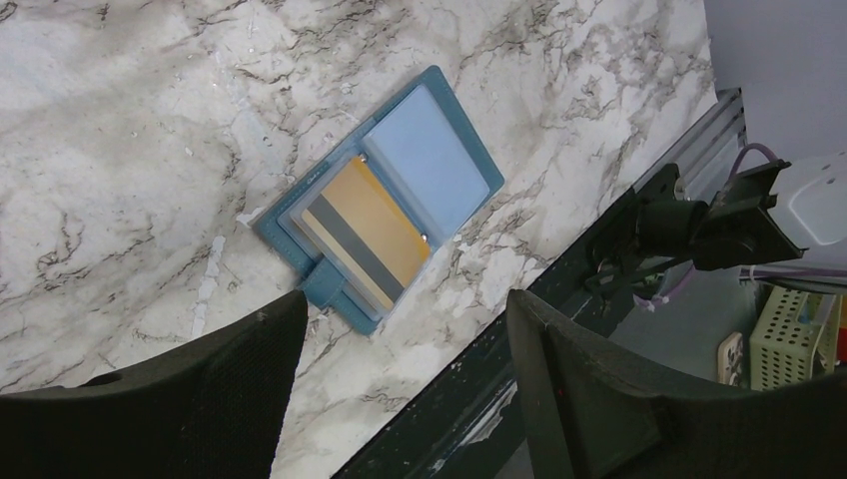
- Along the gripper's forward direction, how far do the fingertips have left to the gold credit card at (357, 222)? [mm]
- That'd be 98 mm.
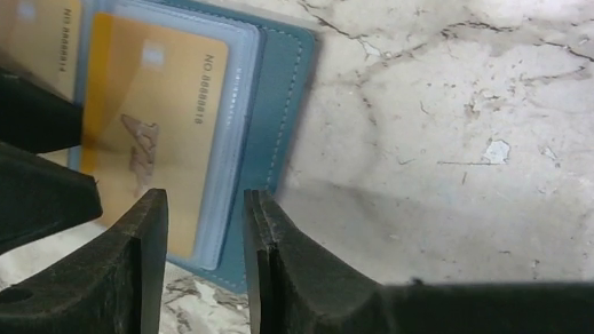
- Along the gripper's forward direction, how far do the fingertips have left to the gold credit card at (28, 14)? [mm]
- That'd be 82 mm.
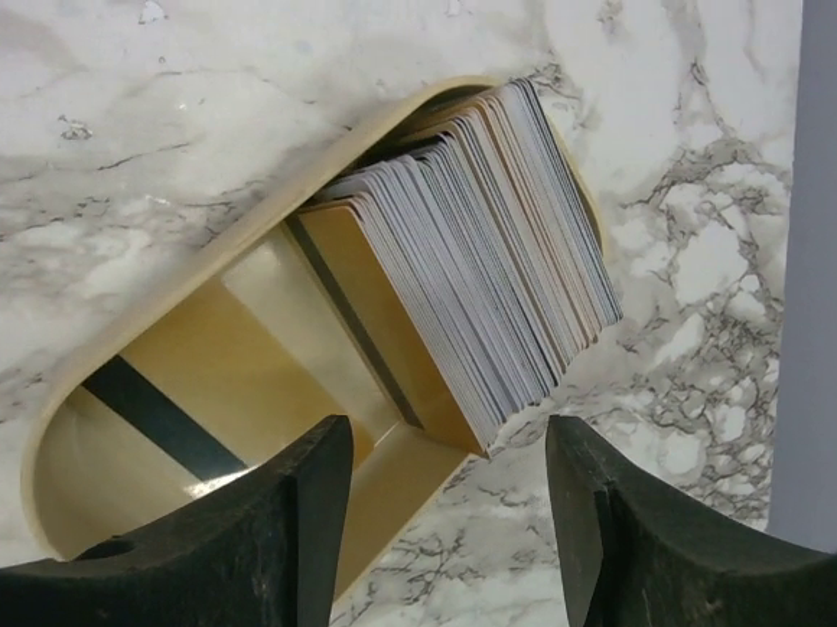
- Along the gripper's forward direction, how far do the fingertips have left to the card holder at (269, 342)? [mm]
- That'd be 53 mm.
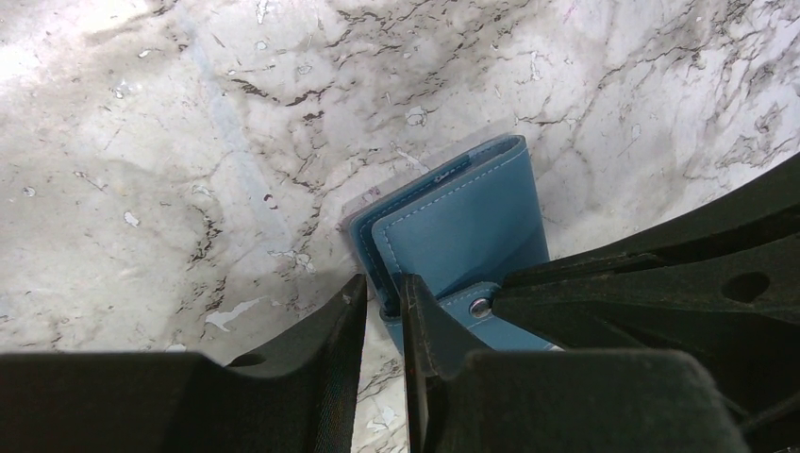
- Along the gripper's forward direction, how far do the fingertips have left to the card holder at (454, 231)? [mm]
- That'd be 17 mm.
